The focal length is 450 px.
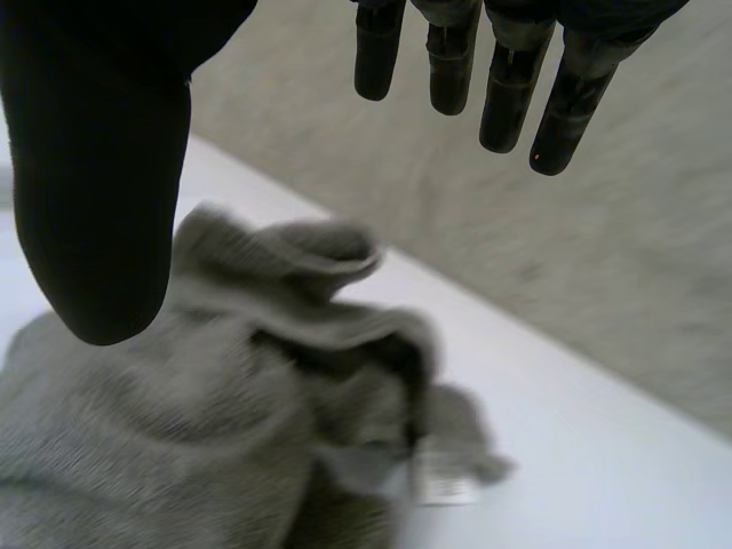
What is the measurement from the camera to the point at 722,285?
1.708ft

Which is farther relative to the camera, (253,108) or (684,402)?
(253,108)

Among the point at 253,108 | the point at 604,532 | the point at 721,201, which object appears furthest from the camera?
the point at 253,108

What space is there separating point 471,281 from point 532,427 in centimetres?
25.9

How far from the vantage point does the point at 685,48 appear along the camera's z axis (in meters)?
0.494

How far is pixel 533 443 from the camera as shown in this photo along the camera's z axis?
430 millimetres

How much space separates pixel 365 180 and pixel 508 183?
0.728 feet

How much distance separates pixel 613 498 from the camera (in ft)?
1.319

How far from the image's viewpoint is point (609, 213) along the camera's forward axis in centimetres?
56.2

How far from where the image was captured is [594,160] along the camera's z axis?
1.832 feet

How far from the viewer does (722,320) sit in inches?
20.76

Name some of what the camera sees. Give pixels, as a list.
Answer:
- towel (219, 434)

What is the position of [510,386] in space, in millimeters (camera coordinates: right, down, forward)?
(164, 127, 495)

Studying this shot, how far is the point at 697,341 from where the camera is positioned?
544 mm

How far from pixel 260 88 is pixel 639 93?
57.5 cm

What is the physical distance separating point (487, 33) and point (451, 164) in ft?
0.571

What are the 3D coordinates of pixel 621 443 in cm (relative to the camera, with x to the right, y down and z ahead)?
(27.4, 18.2, 47.2)

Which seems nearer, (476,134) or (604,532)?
(604,532)
